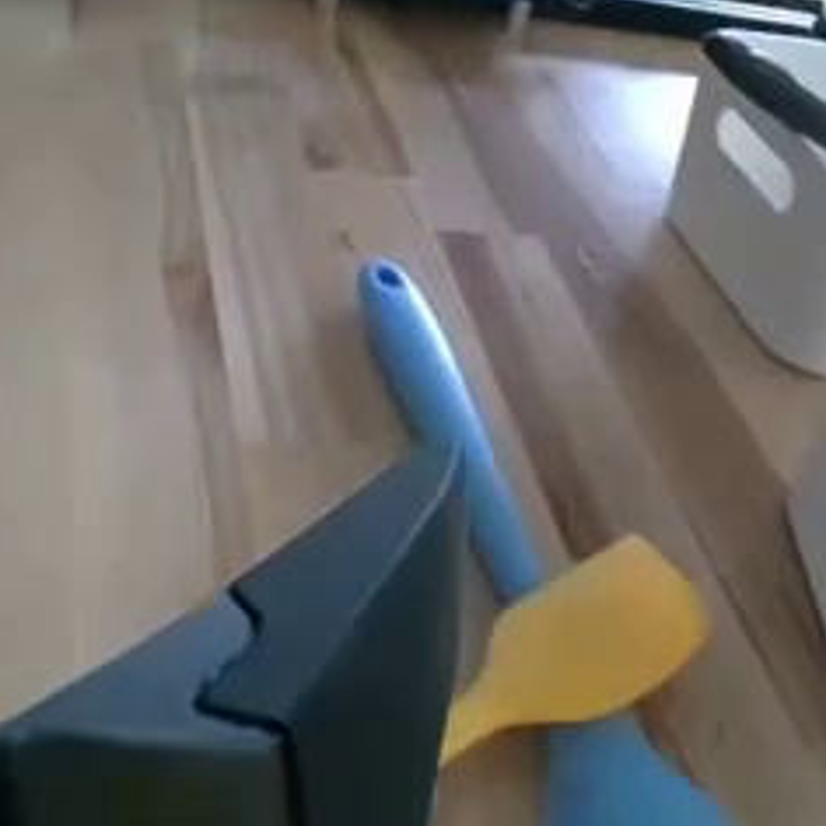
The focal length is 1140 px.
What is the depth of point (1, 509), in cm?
28.5
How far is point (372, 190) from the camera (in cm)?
45.5
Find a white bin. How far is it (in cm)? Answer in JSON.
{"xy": [796, 232], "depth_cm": 41.9}
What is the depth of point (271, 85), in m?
0.501
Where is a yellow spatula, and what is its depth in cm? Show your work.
Location: (600, 635)
Endpoints: (521, 599), (593, 719)
Size in pixels = √((593 - 521)² + (719 - 599)²) = 140 px
Real size ≈ 3.4 cm
Distance from the camera = focal length · real size / size in pixels = 1140 · 3.4 / 140 = 27.7 cm
